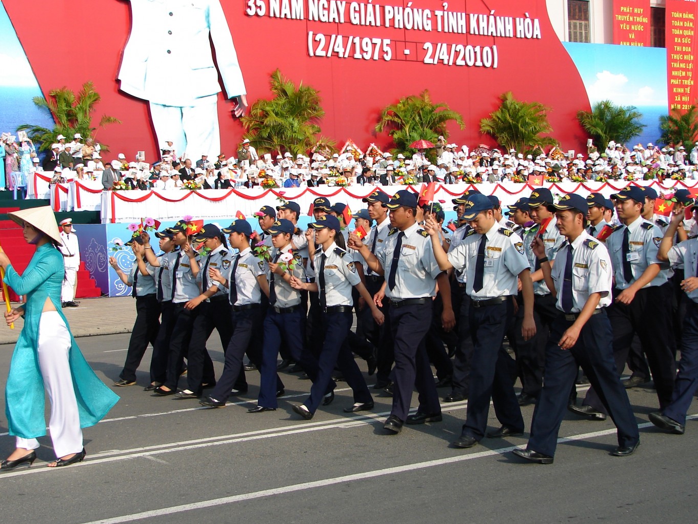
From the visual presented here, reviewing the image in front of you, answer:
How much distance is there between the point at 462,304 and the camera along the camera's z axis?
9.11 metres

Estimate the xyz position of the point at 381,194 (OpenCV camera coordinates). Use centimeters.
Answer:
(31, -63, 769)

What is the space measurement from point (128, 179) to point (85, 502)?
18366 millimetres

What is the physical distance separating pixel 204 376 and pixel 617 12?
4019cm

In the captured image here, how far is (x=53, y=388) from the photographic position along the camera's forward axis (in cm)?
628

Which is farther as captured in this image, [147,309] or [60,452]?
[147,309]

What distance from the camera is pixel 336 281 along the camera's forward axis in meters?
7.93

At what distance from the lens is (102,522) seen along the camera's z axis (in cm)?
503

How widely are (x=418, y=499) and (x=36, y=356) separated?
3.16m

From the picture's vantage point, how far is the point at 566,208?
6302 millimetres

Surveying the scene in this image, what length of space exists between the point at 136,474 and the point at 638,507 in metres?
3.47

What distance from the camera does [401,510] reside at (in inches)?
201

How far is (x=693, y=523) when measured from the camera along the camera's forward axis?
4.84m

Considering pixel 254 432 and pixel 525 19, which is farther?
pixel 525 19

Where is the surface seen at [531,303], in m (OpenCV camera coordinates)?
(1.49, 0.34, 6.72)

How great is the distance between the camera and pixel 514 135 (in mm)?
37947

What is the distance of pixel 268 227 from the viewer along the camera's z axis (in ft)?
29.3

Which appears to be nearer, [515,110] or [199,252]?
[199,252]

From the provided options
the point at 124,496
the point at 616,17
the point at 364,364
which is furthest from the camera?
the point at 616,17

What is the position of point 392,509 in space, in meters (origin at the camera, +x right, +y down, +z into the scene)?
(0.27, 1.54, 5.13)

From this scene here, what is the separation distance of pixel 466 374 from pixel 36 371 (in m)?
4.22

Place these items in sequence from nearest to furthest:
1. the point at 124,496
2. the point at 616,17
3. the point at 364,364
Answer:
the point at 124,496
the point at 364,364
the point at 616,17

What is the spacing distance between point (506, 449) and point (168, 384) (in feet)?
13.9
